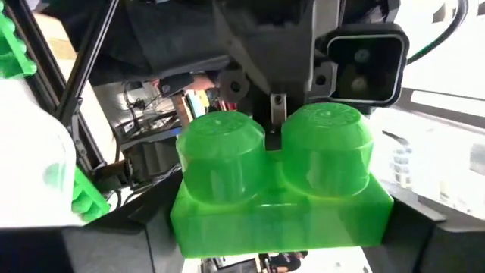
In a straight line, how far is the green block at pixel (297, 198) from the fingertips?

about 4.0 centimetres

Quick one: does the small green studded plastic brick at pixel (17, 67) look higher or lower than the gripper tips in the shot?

higher

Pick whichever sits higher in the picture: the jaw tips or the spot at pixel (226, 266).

the jaw tips

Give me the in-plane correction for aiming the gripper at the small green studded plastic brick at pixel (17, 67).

33.6 centimetres left, 2.7 centimetres up

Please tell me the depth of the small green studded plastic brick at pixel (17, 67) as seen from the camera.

about 35.8 centimetres

